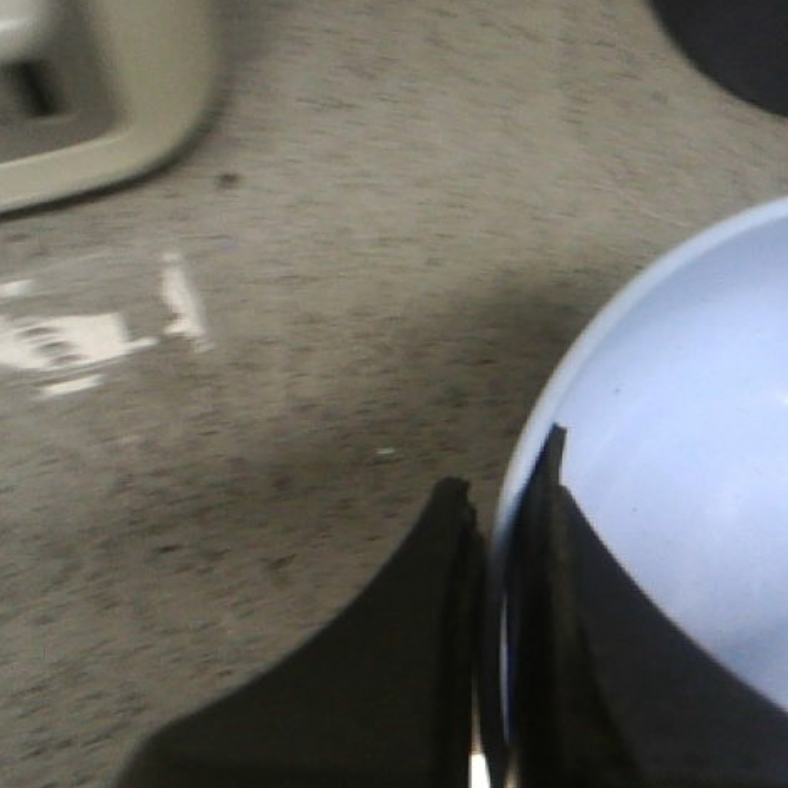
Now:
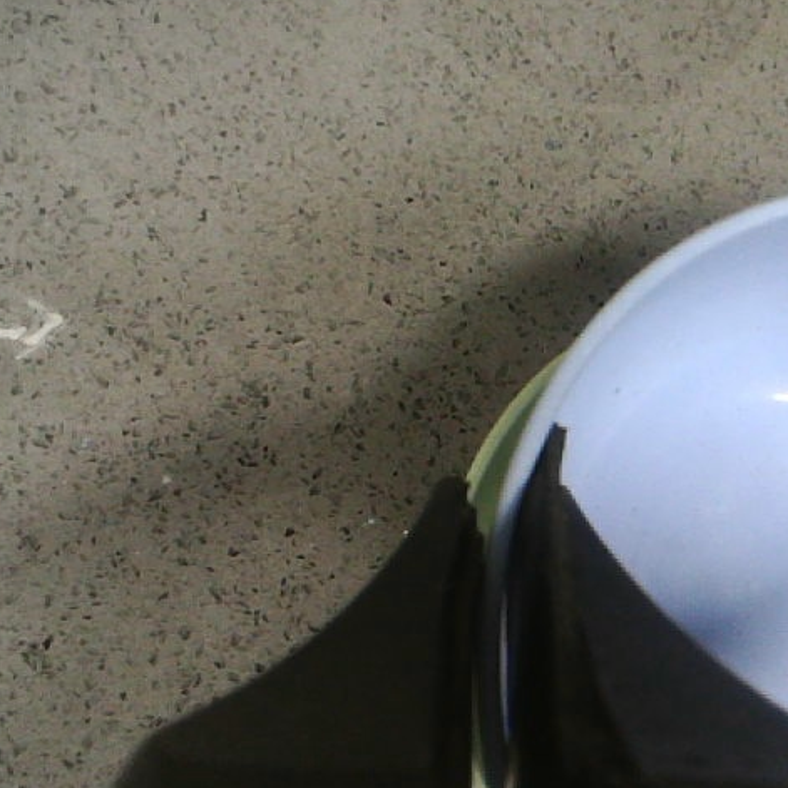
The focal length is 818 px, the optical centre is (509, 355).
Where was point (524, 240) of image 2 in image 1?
hidden
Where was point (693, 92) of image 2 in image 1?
out of view
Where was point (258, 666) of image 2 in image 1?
hidden
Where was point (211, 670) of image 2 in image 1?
hidden
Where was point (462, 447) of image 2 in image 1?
hidden
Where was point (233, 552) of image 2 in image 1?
hidden
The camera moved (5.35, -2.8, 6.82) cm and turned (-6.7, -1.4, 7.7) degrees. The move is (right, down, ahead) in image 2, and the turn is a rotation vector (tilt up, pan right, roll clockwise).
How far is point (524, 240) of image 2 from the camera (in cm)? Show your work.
Match in image 1: hidden, so can't triangulate
Depth by eye ≈ 23.3 cm
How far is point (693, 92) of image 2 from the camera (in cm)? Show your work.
Match in image 1: out of view, so can't triangulate
Depth by eye ≈ 25.2 cm
